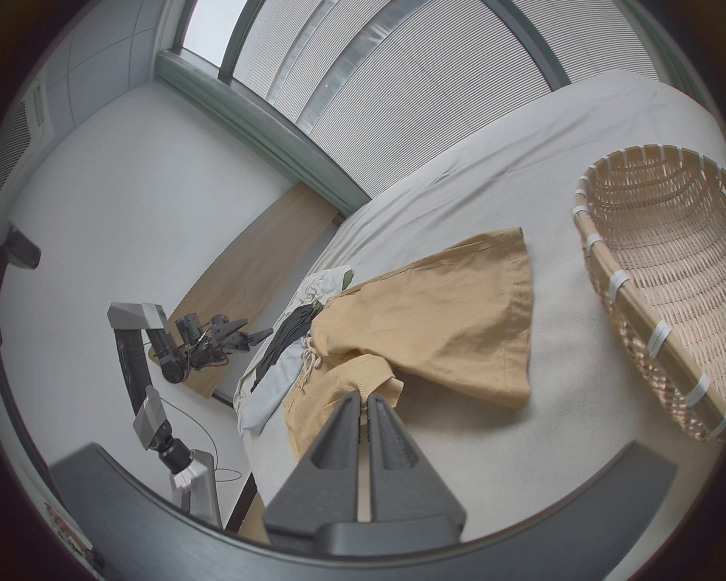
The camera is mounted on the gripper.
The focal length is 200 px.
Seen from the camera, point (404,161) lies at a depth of 1.06 m.
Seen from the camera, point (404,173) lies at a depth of 1.12 m.
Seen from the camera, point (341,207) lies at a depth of 1.43 m.
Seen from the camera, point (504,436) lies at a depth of 0.11 m.
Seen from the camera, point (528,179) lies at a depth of 0.26 m.
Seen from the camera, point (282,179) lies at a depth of 1.30 m.
